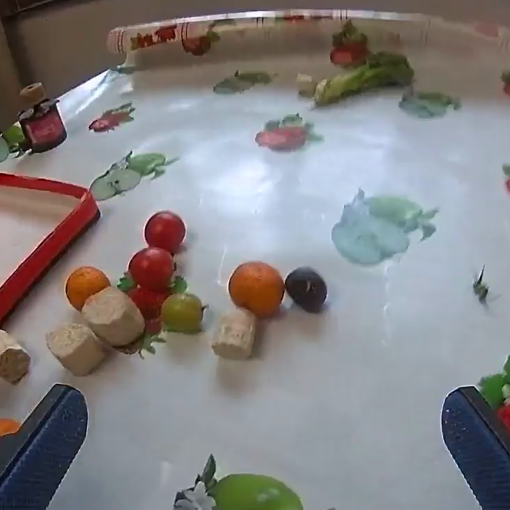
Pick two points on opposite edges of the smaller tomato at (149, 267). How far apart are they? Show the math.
Actual size ≈ 3.4 cm
Opposite edges: (129, 262), (173, 273)
Size in pixels = sqrt((173 - 129)^2 + (273 - 262)^2) = 45 px
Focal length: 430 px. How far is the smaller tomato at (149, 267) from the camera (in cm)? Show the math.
Distance = focal length * actual size / size in pixels = 430 * 3.4 / 45 = 32.5 cm
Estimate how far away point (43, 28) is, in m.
1.676
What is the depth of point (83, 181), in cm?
44.4
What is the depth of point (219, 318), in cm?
28.6
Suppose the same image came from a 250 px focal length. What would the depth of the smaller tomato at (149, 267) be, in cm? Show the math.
Distance = focal length * actual size / size in pixels = 250 * 3.4 / 45 = 18.9 cm
